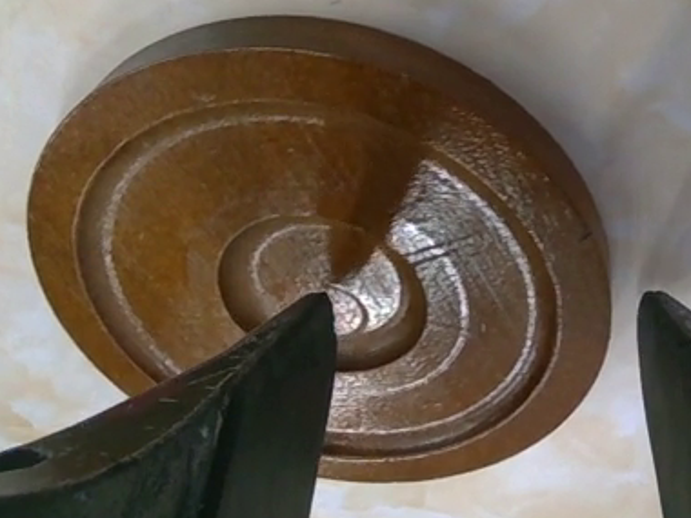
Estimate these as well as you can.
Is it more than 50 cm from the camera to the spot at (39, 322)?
no

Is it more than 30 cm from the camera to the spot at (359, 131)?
no

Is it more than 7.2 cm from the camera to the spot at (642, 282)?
yes

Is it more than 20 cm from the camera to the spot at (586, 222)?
no

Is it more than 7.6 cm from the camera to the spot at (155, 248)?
yes

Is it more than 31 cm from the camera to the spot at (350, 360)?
no

